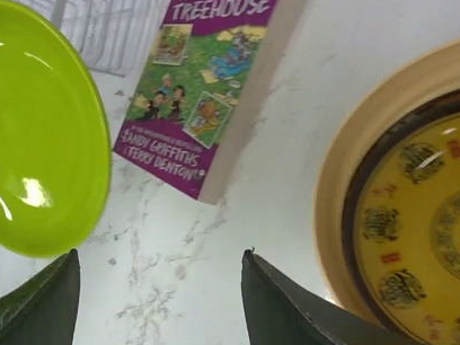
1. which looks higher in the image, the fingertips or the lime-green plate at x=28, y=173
the lime-green plate at x=28, y=173
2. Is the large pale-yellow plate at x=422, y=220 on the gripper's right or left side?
right
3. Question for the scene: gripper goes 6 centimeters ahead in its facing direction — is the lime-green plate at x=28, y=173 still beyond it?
yep
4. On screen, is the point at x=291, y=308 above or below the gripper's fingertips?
below
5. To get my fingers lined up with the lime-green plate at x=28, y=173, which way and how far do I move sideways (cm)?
8.6 centimeters to the left
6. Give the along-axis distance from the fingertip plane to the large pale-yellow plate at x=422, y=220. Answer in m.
0.076 meters
